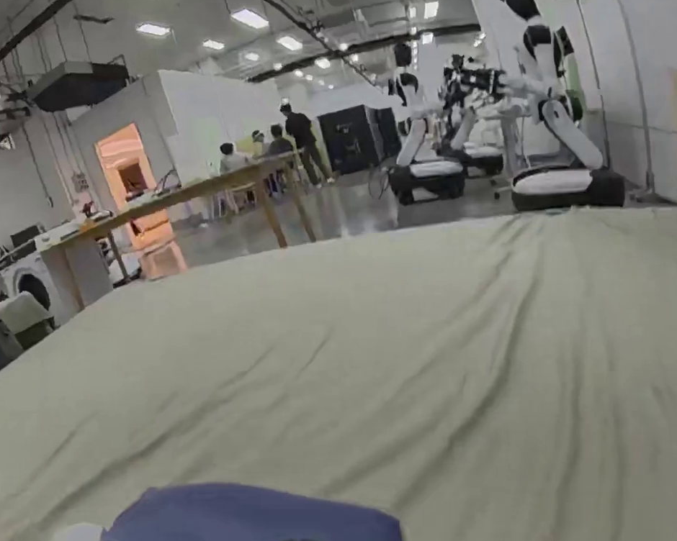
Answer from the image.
What's the camera's distance to point (258,262)?

That's 46.8 inches.

How far does point (168,451) lie from the point of view of this shot?

Approximately 15.5 inches.

is the camera less than 20 inches away from point (531,457)
True or false?

True.

In this image, which is closer: point (519,96) or point (393,508)?

I'd say point (393,508).

I need to know if point (428,270) is closer than 16 inches to the camera. True or false?

False.

Please tell me the depth of point (367,291) as seen from the camera.

Maybe 28.7 inches.

